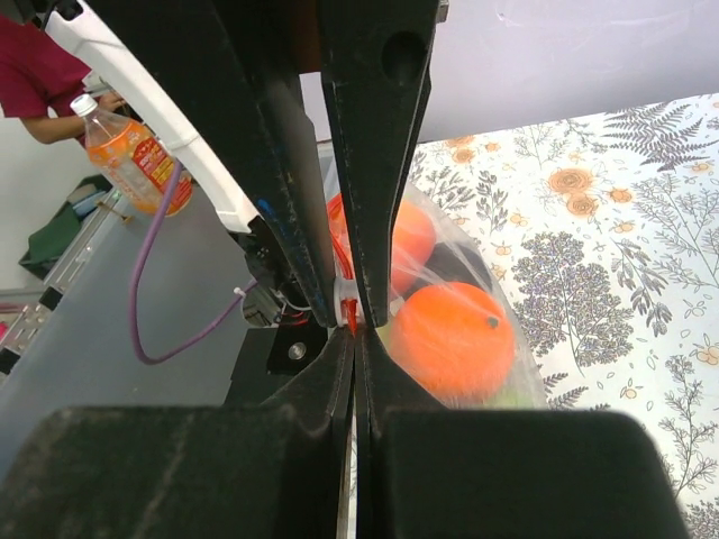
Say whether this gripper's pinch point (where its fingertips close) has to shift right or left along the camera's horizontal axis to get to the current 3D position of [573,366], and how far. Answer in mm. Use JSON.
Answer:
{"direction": "right", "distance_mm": 179}

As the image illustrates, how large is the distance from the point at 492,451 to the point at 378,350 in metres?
0.080

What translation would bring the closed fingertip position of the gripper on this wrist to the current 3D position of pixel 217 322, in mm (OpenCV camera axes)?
(-171, 40, 385)

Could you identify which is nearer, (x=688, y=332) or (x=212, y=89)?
(x=212, y=89)

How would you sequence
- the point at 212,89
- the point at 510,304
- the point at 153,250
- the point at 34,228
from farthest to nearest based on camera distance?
the point at 34,228 → the point at 153,250 → the point at 510,304 → the point at 212,89

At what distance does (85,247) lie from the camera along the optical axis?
75.9 centimetres

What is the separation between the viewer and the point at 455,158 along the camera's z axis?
58.2 cm

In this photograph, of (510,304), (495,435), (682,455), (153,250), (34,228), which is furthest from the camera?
(34,228)

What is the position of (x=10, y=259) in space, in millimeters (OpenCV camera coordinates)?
(-1614, -67, 2016)

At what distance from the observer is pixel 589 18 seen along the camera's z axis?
0.504 metres

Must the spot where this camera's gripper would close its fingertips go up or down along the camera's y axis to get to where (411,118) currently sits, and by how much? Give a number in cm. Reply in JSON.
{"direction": "up", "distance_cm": 5.0}

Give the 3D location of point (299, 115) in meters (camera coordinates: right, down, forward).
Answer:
(-0.015, -0.040, 0.111)

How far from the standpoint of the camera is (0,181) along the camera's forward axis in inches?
78.48

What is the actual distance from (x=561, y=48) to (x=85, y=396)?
0.720m

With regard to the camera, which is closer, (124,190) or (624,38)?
(624,38)

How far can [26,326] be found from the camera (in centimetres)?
66.3

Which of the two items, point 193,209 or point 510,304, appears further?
point 193,209

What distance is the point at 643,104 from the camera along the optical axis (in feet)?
1.838

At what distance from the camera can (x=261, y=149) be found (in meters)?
0.090

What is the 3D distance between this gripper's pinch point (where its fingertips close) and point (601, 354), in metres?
0.298

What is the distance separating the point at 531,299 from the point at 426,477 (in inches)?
16.39

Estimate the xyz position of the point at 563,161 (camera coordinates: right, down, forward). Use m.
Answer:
(0.239, -0.133, 0.514)

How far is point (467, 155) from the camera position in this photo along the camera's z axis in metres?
0.576

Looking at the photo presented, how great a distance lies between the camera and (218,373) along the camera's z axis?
0.487m

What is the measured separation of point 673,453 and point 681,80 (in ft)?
1.516

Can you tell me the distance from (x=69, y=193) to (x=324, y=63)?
2.692 metres
